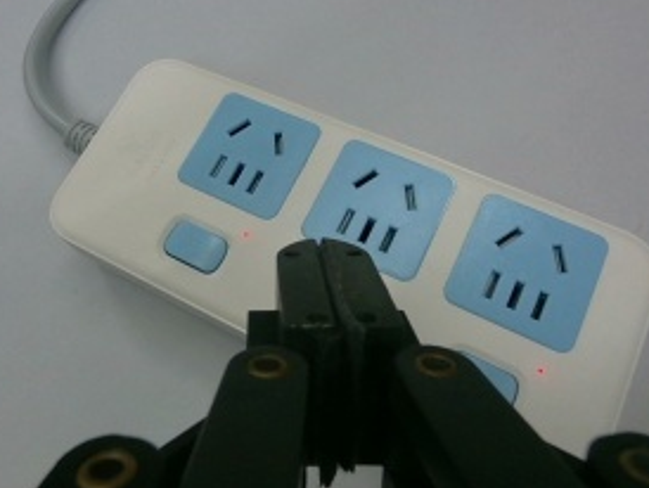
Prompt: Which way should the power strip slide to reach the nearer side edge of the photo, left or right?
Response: Left.

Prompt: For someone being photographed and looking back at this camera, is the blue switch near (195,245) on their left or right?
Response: Right.

